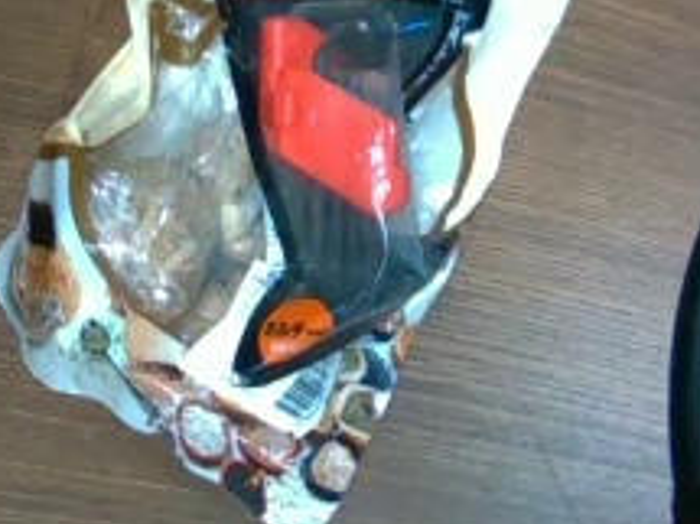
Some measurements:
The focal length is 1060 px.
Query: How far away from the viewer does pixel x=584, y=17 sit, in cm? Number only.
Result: 37.3
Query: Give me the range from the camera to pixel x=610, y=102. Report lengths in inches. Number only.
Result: 14.9
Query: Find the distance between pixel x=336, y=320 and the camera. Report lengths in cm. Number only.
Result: 27.8
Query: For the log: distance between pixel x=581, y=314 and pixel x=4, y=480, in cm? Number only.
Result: 19.7
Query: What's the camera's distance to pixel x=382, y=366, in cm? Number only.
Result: 34.2
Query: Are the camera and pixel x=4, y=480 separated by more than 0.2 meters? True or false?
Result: true
